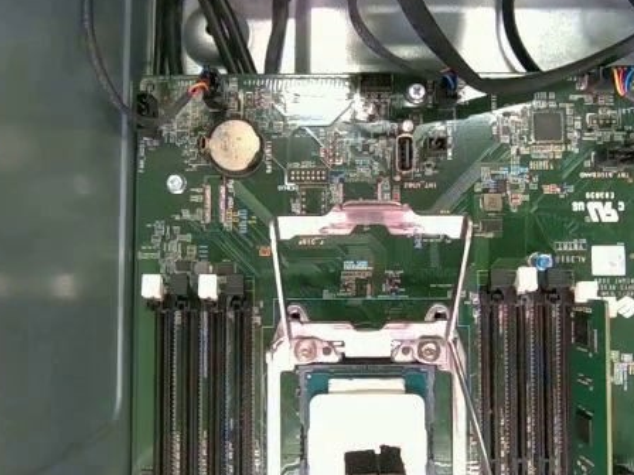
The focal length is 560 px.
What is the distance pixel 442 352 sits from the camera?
20.9 centimetres

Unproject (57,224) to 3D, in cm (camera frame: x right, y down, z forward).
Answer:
(-7.7, -0.4, 17.0)

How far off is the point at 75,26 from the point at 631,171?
207 millimetres

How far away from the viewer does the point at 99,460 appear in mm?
196

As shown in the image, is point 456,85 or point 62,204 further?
point 456,85

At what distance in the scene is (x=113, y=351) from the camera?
0.21 m

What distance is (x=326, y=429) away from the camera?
0.675 ft

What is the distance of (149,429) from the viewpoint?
0.22 meters

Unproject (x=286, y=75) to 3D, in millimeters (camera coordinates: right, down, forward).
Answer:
(-12, -64, 225)

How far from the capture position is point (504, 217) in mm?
216

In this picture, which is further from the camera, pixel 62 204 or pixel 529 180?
pixel 529 180

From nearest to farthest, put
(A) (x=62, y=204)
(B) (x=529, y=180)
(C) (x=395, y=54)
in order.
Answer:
(A) (x=62, y=204) < (B) (x=529, y=180) < (C) (x=395, y=54)

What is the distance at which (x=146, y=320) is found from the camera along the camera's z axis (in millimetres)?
219

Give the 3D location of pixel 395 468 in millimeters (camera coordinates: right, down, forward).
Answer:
(20, 60, 143)

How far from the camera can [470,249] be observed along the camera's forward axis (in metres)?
0.21

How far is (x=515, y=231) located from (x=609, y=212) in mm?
37

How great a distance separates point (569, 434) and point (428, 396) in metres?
0.05

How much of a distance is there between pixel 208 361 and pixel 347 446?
0.200 feet

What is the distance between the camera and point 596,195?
0.703ft

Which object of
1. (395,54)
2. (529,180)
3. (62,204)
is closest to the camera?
(62,204)

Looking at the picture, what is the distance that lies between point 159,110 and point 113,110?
0.064 feet

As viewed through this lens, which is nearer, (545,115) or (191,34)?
(545,115)

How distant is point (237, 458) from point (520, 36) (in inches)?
8.11
